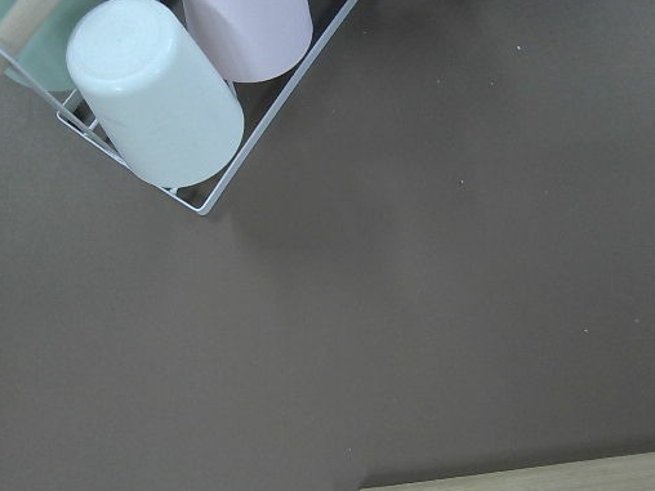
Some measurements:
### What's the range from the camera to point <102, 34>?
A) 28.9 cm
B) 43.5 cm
A

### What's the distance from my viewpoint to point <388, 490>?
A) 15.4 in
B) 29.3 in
A

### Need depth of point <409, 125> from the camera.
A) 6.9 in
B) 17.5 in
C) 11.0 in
B

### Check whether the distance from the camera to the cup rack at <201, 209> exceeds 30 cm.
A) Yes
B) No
A

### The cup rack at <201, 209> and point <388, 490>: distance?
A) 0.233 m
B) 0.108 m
A

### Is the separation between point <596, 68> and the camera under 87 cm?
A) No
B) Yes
B

